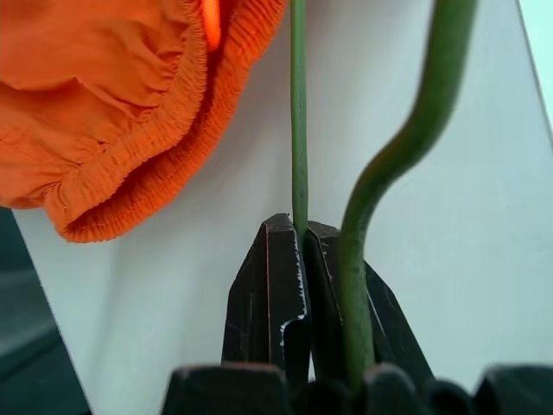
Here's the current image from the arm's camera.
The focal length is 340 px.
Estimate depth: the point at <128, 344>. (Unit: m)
0.220 m

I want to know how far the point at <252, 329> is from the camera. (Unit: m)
0.058 m

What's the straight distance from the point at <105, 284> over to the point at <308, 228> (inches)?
6.9 in

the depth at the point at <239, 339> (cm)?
5.8 cm

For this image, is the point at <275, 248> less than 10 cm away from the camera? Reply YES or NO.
YES

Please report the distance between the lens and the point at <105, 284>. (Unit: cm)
21.0 cm

